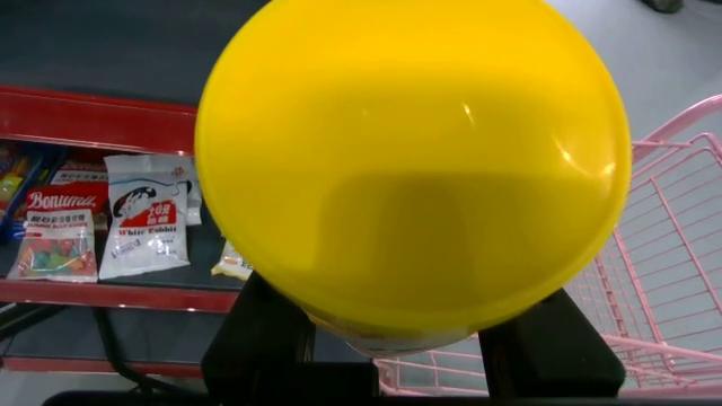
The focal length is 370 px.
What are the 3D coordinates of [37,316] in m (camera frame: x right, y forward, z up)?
(-0.796, 0.916, -0.273)

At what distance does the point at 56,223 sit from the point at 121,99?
48.0 centimetres

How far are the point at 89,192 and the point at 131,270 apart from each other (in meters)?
0.16

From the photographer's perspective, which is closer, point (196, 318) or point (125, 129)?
point (125, 129)

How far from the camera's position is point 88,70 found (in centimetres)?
28.0

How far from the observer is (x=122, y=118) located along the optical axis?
274mm

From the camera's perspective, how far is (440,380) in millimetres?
1036

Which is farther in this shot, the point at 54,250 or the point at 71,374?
the point at 71,374

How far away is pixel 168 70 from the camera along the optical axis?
29.2 centimetres

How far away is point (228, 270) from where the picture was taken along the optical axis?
0.63 m

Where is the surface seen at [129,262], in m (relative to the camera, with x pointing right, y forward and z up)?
(-0.381, 0.612, -0.093)

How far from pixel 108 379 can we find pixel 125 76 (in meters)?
1.00

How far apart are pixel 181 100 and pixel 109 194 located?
0.47 m

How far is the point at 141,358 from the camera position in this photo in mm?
924

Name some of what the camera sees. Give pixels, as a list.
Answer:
- yellow-lidded can (412, 168)

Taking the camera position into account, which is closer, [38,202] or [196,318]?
[38,202]

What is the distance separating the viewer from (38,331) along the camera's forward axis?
0.92 m

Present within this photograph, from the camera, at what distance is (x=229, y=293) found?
63.3 centimetres
